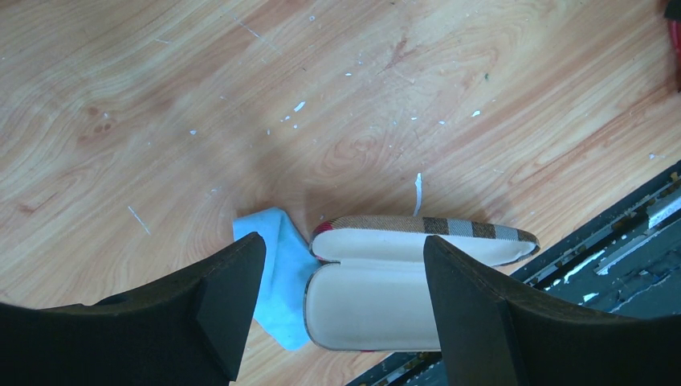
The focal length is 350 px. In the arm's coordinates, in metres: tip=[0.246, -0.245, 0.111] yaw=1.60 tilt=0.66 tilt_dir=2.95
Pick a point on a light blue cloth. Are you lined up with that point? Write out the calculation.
Light blue cloth: at (291, 264)
Where the gripper would land if lowered straight down: (323, 190)
Gap right in the picture ≈ -0.024 m
Gap up in the picture ≈ -0.055 m
Picture right, in the arm's axes = (cos(yaw), sin(yaw)) = (cos(1.60), sin(1.60)) = (-0.029, 1.000)
Picture up, in the arm's axes = (-sin(yaw), cos(yaw)) = (-1.000, -0.029)
Move = gap right × picture right + gap up × picture up = -0.024 × (-0.029, 1.000) + (-0.055) × (-1.000, -0.029) = (0.056, -0.022) m
Target = tip + move = (0.246, -0.245) + (0.056, -0.022) = (0.302, -0.267) m
Distance to move = √(0.056² + (-0.022)²) = 0.060 m
Lined up (within 0.02 m)? 0.060 ≥ 0.02, so no
